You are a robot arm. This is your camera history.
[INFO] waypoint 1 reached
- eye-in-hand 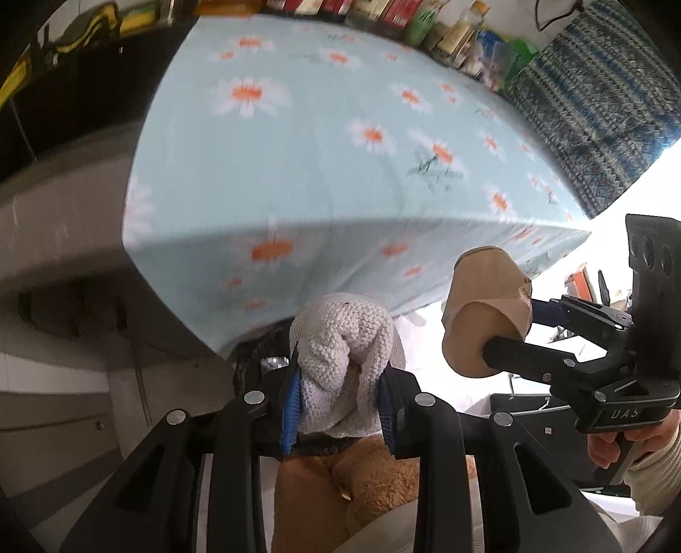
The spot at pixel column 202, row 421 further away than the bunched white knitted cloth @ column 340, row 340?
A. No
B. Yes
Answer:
A. No
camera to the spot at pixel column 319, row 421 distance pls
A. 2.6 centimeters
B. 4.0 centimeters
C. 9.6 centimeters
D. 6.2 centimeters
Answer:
C. 9.6 centimeters
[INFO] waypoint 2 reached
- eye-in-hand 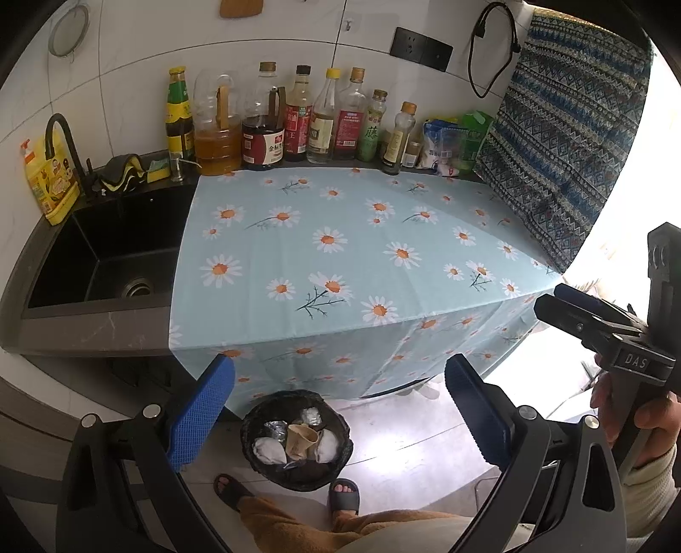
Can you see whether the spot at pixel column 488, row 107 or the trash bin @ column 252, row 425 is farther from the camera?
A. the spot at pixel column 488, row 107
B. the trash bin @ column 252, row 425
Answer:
A. the spot at pixel column 488, row 107
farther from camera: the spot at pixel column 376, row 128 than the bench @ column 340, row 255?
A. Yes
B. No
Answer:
A. Yes
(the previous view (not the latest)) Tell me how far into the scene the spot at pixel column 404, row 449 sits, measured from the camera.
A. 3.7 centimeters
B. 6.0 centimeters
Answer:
B. 6.0 centimeters
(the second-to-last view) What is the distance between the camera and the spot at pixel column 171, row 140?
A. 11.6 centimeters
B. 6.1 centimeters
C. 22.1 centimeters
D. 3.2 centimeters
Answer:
A. 11.6 centimeters
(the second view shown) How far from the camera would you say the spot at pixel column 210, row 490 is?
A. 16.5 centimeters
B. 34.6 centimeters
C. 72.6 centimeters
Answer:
C. 72.6 centimeters
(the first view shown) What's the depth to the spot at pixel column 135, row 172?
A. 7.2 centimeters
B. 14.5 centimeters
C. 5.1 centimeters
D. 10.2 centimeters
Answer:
D. 10.2 centimeters
